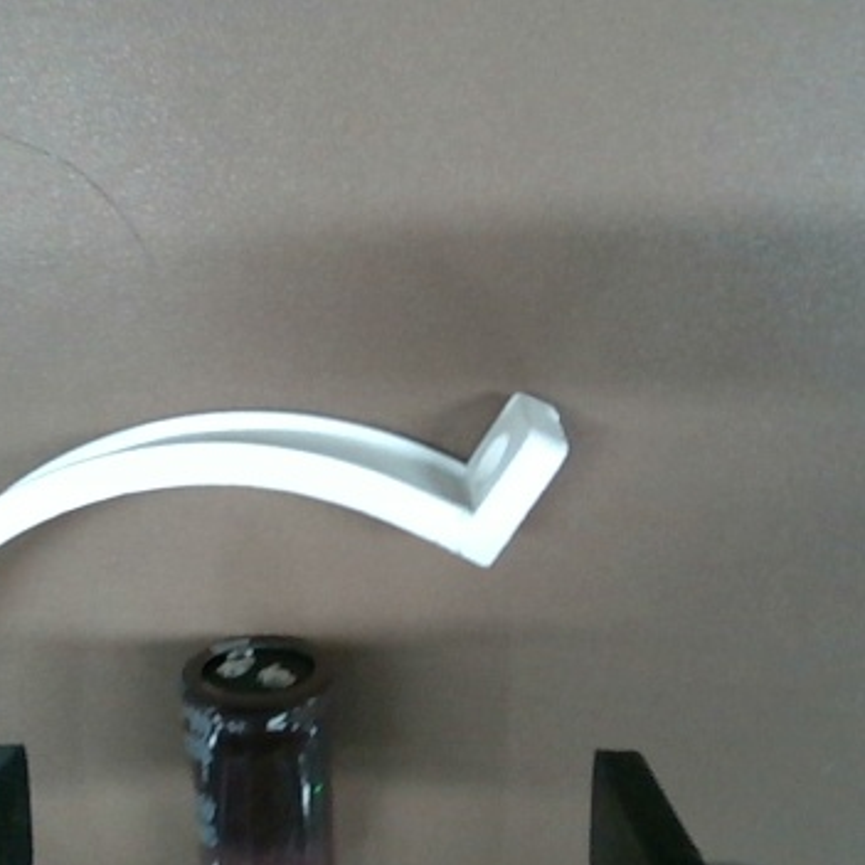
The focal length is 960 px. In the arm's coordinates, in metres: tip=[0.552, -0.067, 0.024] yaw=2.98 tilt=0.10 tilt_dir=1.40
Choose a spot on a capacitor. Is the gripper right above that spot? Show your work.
Capacitor: at (259, 814)
Going straight down, the gripper lands at: (312, 779)
Offset right in the picture ≈ -0.009 m
Offset up in the picture ≈ -0.006 m
Picture right, in the arm's axes = (cos(yaw), sin(yaw)) = (cos(2.98), sin(2.98)) = (-0.987, 0.161)
Picture up, in the arm's axes = (-sin(yaw), cos(yaw)) = (-0.161, -0.987)
Move = offset right × picture right + offset up × picture up = -0.009 × (-0.987, 0.161) + (-0.006) × (-0.161, -0.987) = (0.010, 0.004) m
Goal = tip + move = (0.552, -0.067) + (0.010, 0.004) = (0.562, -0.063) m
Distance to move = √(0.010² + 0.004²) = 0.011 m
Lined up (within 0.02 m)? 0.011 < 0.02, so yes
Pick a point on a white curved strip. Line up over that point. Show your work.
White curved strip: at (166, 484)
Going straight down, the gripper lands at: (312, 779)
Offset right in the picture ≈ -0.023 m
Offset up in the picture ≈ 0.055 m
Picture right, in the arm's axes = (cos(yaw), sin(yaw)) = (cos(2.98), sin(2.98)) = (-0.987, 0.161)
Picture up, in the arm's axes = (-sin(yaw), cos(yaw)) = (-0.161, -0.987)
Move = offset right × picture right + offset up × picture up = -0.023 × (-0.987, 0.161) + 0.055 × (-0.161, -0.987) = (0.014, -0.058) m
Goal = tip + move = (0.552, -0.067) + (0.014, -0.058) = (0.566, -0.125) m
Distance to move = √(0.014² + (-0.058)²) = 0.060 m
Lined up before moving (within 0.02 m)? 0.060 ≥ 0.02, so no
